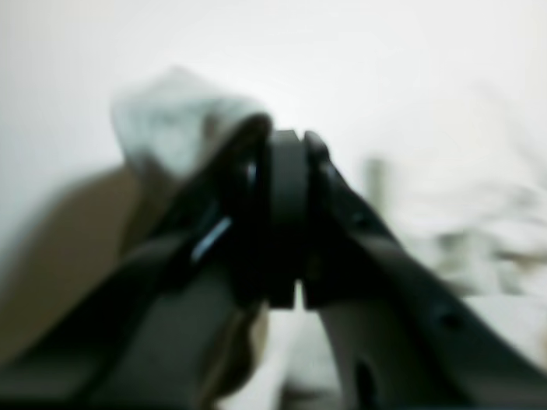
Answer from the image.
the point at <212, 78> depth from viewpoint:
27.4 centimeters
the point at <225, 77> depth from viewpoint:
27.9 centimeters
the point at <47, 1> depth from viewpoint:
24.4 centimeters
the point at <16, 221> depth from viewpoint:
20.7 centimeters
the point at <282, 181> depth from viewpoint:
9.9 centimeters
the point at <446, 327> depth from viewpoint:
6.3 centimeters
